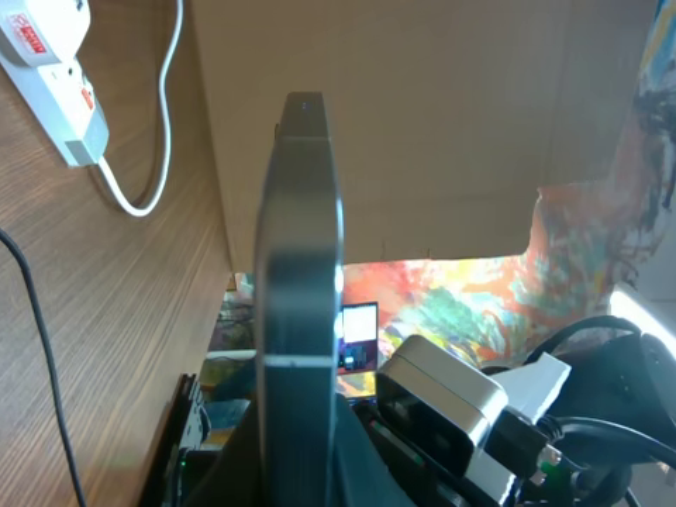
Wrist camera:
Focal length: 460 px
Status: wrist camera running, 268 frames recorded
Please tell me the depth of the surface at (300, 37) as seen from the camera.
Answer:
31 inches
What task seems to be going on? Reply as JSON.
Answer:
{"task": "unclear", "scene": "wood-grain surface with cables and electronic devices"}
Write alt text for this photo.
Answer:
A tilted view of a wood-grain surface with a white power strip, cables and electronics near a colourfully painted wall.
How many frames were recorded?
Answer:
268 frames
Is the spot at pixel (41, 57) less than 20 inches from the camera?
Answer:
yes
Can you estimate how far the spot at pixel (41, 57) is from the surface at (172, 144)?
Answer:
14 inches
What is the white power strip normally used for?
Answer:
Supplying power to plugged-in devices
